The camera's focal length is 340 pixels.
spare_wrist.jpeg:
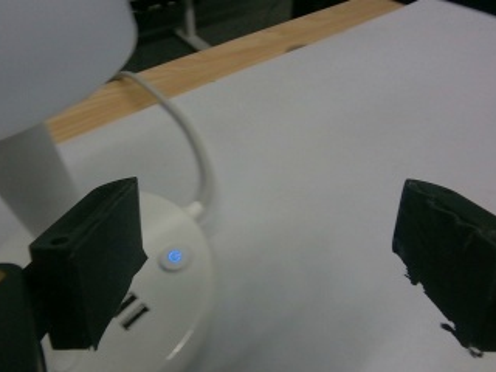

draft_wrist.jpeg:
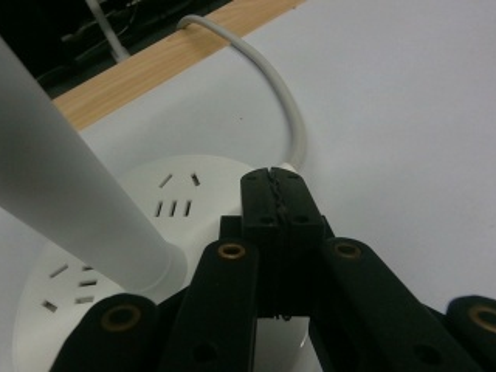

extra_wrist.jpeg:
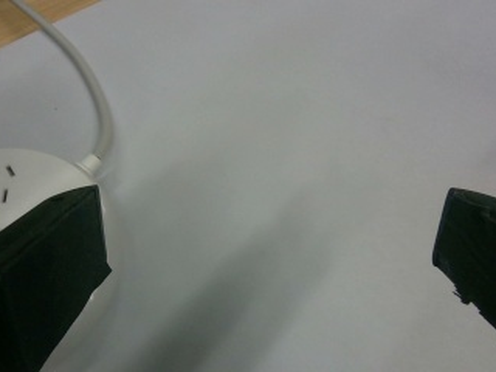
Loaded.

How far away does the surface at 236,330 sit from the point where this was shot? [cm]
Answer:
approximately 17.7 cm
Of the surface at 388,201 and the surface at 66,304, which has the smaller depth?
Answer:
the surface at 66,304
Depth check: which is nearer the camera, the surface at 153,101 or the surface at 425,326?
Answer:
the surface at 425,326
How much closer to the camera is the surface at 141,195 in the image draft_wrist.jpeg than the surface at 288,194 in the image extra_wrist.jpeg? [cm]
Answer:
7.7 cm
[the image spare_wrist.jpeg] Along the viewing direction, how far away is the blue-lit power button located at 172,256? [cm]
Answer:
approximately 17.1 cm
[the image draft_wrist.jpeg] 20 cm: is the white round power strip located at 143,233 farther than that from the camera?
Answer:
no
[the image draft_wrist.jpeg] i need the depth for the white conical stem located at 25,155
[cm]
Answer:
approximately 6.2 cm
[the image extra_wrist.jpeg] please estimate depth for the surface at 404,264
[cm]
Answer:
approximately 20.9 cm
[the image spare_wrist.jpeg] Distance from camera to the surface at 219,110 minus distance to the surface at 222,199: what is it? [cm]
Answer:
approximately 6.9 cm
